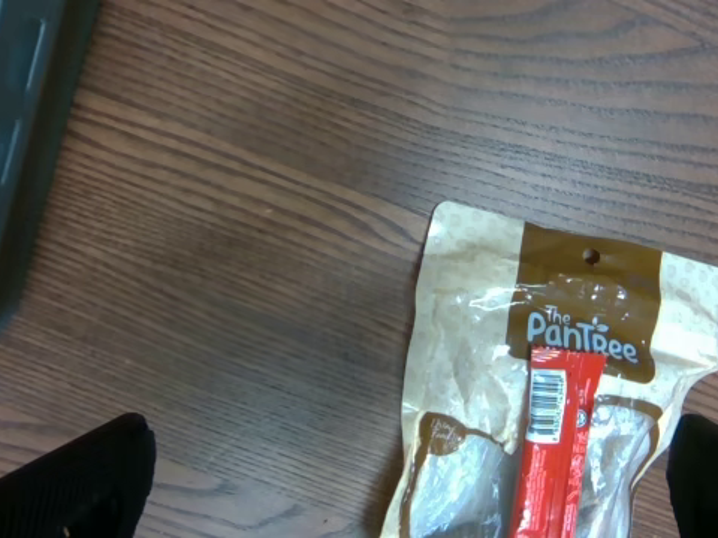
Operator: Does the red packet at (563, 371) lie on the left-hand or right-hand side of the gripper? Answer in a sentence.
Robot: The lateral correction needed for the red packet is to the right.
Operator: After going 6.7 cm forward, am I still short of the red packet? Write 1 for yes and 0 for no.
Robot: 1
